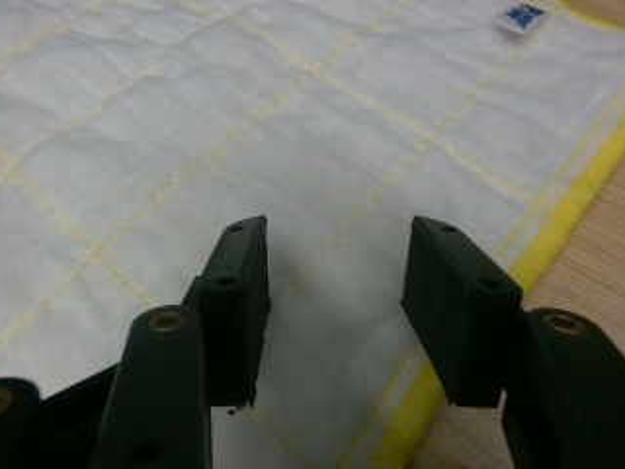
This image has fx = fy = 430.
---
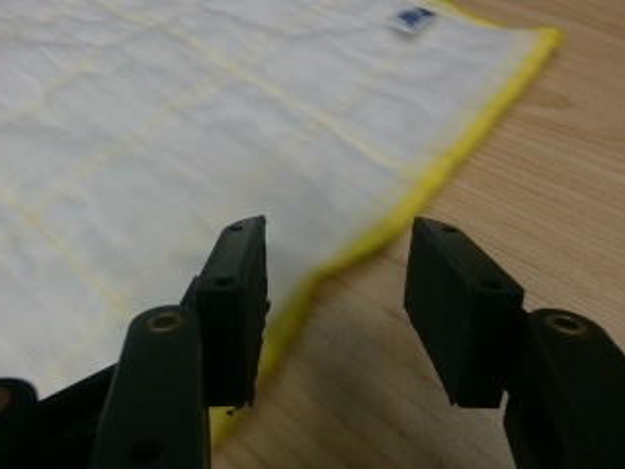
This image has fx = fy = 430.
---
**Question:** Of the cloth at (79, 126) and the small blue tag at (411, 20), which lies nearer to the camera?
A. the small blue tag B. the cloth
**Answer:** B.

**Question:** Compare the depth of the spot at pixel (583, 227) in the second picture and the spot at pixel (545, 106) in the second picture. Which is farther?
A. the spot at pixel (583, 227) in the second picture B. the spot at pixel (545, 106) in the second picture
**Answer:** B.

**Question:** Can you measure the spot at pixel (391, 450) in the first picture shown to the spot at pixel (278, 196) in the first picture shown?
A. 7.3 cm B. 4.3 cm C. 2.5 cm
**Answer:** A.

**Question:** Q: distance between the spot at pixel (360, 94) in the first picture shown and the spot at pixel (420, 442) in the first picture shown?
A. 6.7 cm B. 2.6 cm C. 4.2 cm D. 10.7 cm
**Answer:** D.

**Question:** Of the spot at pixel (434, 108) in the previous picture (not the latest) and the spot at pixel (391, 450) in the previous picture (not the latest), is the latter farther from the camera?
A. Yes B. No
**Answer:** B.

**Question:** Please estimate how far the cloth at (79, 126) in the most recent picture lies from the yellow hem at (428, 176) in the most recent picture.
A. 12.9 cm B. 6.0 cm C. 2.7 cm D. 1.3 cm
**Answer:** A.

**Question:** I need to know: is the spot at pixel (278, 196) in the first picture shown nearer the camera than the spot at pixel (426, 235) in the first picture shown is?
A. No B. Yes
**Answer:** A.

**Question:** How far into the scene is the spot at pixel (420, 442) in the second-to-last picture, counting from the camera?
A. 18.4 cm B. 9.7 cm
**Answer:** B.

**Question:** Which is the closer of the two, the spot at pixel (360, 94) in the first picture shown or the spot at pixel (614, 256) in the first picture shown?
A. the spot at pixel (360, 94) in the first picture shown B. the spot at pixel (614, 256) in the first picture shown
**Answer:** B.

